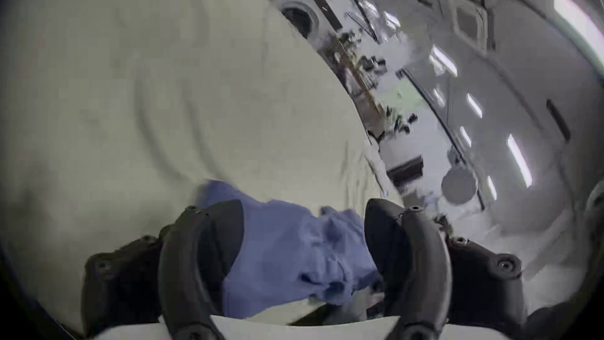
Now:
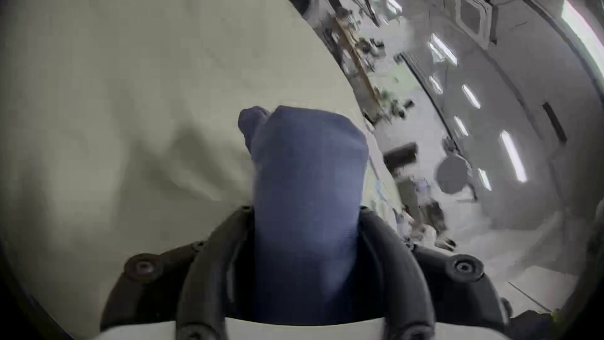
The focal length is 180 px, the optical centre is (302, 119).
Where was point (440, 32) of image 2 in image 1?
[439, 43]
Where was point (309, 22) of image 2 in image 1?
[310, 43]
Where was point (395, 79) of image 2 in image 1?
[398, 95]
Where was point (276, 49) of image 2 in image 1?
[280, 69]
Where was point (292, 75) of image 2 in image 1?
[296, 94]
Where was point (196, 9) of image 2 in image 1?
[208, 32]
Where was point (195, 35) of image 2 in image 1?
[208, 55]
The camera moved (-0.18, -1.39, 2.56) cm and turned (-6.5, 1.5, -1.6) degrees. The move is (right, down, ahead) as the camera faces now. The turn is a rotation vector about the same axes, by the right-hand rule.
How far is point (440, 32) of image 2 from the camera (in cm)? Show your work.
Same point in image 1: (439, 43)
Lens distortion: too large to triangulate
Depth ≈ 516.3 cm
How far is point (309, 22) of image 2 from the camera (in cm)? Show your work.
Same point in image 1: (310, 43)
Lens distortion: too large to triangulate
Depth ≈ 147.7 cm
